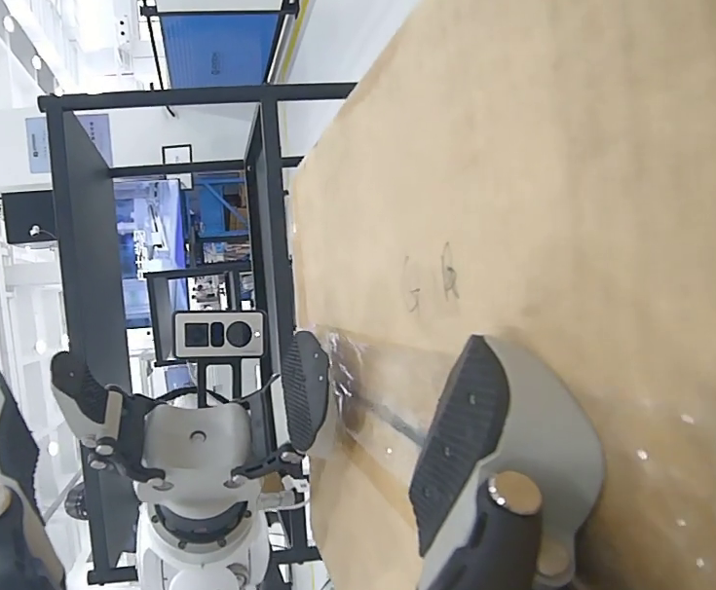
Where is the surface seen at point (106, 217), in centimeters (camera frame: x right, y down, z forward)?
(-48.1, -14.3, 83.5)

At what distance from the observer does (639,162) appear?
77 millimetres

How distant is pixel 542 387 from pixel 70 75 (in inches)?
256.58

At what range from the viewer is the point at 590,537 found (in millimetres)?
85

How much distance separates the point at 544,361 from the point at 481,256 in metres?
0.028

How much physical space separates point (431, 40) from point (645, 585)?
12.1 centimetres

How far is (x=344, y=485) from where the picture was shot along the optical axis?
22.2cm

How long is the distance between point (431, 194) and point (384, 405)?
3.09 inches

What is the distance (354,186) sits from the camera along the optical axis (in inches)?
7.21

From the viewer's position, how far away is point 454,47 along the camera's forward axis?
116 mm

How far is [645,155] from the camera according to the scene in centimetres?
7.6

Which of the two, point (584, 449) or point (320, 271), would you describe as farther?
point (320, 271)

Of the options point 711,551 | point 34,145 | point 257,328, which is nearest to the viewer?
point 711,551

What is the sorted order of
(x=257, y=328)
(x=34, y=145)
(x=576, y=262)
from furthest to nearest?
(x=34, y=145), (x=257, y=328), (x=576, y=262)

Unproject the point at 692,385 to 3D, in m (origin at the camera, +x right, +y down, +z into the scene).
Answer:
(0.046, 0.013, 0.072)

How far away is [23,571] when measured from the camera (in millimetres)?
59

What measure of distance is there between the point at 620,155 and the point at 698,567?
0.061 metres

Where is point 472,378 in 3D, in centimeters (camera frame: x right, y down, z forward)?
(2.1, 1.7, 9.4)

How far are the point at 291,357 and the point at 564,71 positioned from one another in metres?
0.168

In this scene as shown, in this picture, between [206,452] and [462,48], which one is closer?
[462,48]

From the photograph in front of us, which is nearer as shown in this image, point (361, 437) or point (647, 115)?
point (647, 115)

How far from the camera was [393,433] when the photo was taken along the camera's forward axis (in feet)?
0.548

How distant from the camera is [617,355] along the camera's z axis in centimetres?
8.3
